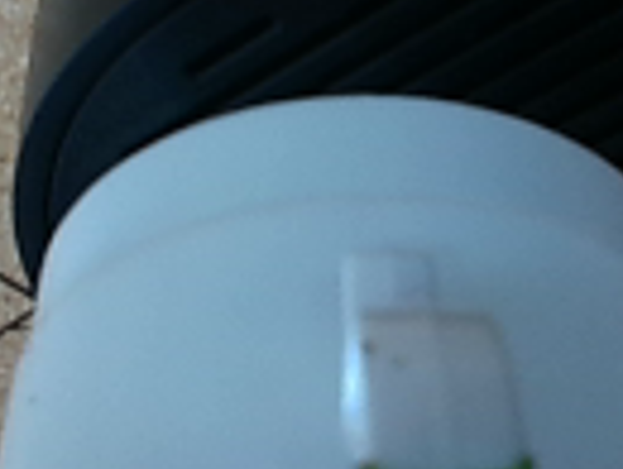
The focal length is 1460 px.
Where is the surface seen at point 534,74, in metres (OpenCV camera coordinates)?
(0.029, -0.021, 0.187)

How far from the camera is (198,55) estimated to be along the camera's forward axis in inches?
7.15

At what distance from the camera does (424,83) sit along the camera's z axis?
0.612 feet

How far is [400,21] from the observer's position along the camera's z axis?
7.04 inches

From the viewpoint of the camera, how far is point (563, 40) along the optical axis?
183mm

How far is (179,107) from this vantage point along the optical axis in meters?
0.188

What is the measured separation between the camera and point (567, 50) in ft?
0.603

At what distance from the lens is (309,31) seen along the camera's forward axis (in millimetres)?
179

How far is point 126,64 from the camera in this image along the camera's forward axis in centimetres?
18.2

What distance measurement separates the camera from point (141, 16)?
17.6 centimetres
